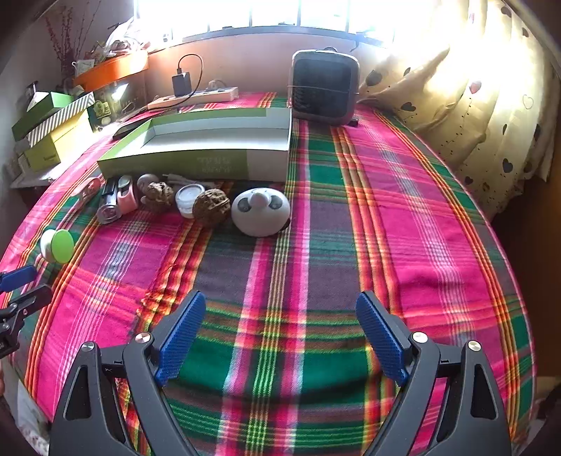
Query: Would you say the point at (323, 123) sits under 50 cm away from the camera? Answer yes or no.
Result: yes
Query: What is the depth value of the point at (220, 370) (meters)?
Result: About 0.098 m.
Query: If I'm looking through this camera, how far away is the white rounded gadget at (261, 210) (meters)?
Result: Estimated at 0.156 m.
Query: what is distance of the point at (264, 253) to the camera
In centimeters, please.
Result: About 15.3 cm from the camera.
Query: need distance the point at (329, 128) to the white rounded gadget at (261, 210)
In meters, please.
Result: Just about 0.244 m.
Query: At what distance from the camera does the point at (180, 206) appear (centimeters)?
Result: Its depth is about 16.5 cm.
